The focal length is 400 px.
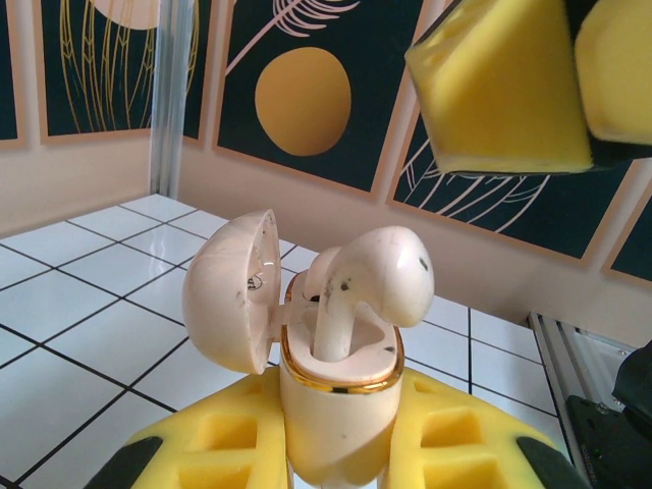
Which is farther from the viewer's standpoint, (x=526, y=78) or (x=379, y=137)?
(x=379, y=137)

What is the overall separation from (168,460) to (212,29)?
778 mm

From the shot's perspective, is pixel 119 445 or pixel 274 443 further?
pixel 119 445

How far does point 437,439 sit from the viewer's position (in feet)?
0.254

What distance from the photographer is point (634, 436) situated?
13.91 inches

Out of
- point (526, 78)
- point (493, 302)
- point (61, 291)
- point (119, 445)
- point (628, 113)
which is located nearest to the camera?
point (628, 113)

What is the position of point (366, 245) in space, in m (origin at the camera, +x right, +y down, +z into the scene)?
(0.007, 0.000, 0.068)

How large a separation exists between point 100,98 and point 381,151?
1.500ft

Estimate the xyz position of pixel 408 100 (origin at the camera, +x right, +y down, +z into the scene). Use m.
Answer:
(0.133, -0.233, 0.638)

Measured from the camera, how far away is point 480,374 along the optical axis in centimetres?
48.3

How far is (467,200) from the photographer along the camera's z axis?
2.148ft

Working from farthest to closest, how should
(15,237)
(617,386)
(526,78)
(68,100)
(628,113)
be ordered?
(68,100) > (15,237) > (617,386) > (526,78) > (628,113)

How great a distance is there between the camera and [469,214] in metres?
0.660

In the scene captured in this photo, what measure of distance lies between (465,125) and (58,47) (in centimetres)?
65.3

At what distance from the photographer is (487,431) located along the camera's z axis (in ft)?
0.232

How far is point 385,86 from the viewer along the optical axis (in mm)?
642

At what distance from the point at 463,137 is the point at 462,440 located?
5.8cm

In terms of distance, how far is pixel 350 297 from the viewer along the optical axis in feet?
0.230

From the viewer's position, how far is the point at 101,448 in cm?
29.5

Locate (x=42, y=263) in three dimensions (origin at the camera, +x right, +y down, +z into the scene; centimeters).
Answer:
(-34.1, 2.0, 48.3)

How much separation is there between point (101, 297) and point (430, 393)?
458 millimetres

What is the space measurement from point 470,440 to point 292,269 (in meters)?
0.545

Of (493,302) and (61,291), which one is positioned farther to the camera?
(493,302)
